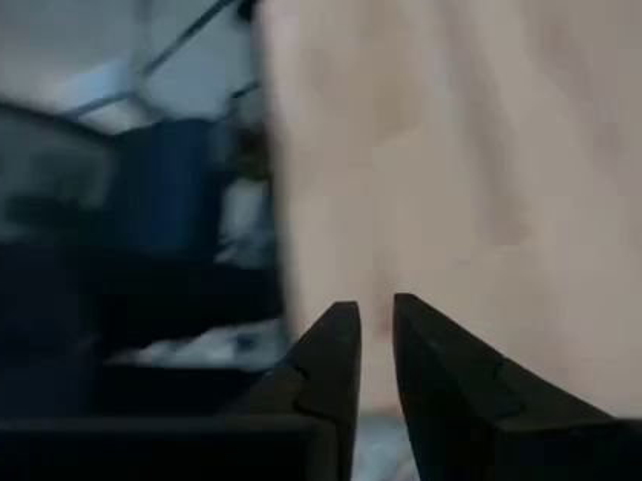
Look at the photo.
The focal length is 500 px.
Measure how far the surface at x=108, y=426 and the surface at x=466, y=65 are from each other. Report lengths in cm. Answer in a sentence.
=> Measured in 3D, the distance from the surface at x=108, y=426 to the surface at x=466, y=65 is 32.8 cm.
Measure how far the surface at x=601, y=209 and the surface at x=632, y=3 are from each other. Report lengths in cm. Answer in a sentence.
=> Measured in 3D, the distance from the surface at x=601, y=209 to the surface at x=632, y=3 is 11.2 cm.
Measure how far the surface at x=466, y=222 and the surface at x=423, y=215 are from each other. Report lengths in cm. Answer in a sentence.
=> Measured in 3D, the distance from the surface at x=466, y=222 to the surface at x=423, y=215 is 3.1 cm.
